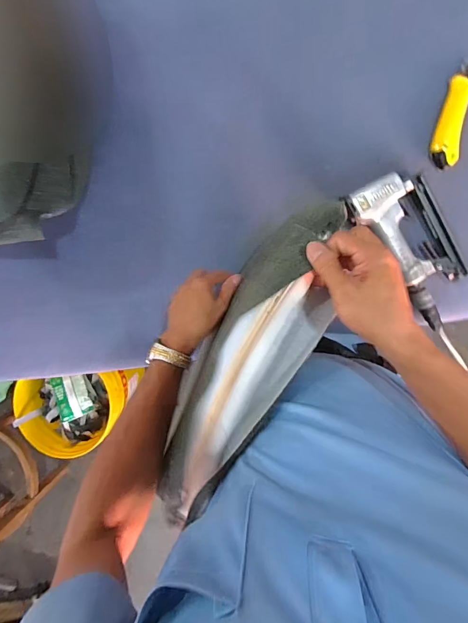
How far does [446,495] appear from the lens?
0.254 meters

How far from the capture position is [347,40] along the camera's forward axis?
1.761 ft

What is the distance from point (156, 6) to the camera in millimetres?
541

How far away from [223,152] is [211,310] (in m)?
0.295

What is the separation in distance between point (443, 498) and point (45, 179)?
574 mm

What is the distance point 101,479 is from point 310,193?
0.492 m

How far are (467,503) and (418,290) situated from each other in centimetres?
36.5

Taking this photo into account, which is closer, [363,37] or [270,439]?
[270,439]

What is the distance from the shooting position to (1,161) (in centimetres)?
43.5

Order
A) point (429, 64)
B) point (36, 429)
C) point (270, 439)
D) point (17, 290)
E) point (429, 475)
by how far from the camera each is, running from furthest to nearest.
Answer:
1. point (36, 429)
2. point (17, 290)
3. point (429, 64)
4. point (270, 439)
5. point (429, 475)

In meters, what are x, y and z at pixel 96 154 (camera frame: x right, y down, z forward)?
(-0.241, -0.277, 0.556)

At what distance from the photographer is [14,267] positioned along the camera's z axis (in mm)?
636

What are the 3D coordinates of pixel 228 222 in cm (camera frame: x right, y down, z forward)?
(-1.0, -16.0, 58.5)

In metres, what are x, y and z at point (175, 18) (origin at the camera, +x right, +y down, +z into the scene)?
(-0.105, -0.523, 0.548)

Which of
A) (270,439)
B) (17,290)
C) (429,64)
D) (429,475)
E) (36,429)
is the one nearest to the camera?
(429,475)

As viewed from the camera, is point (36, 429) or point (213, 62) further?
point (36, 429)

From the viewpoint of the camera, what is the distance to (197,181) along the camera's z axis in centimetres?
58.0

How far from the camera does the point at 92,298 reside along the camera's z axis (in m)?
0.645

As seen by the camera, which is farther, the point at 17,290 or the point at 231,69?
the point at 17,290

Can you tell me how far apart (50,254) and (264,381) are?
47.9cm

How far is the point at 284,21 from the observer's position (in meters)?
0.548

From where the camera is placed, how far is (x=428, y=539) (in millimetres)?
229

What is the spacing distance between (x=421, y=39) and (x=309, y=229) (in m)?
0.426
